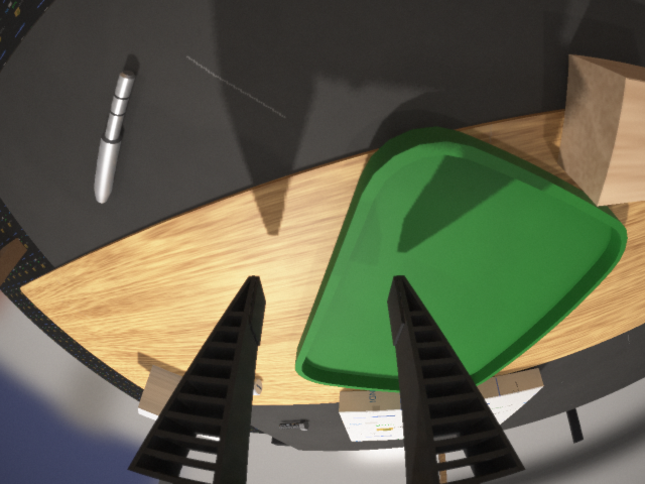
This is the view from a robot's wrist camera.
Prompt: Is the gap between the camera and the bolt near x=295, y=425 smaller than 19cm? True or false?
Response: false

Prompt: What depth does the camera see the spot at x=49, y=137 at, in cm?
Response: 10.3cm

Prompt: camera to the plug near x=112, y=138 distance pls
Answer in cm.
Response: 9.8cm

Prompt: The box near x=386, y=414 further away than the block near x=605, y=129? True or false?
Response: true

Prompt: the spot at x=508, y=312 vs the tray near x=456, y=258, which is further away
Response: the spot at x=508, y=312

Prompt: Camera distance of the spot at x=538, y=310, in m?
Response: 0.159m

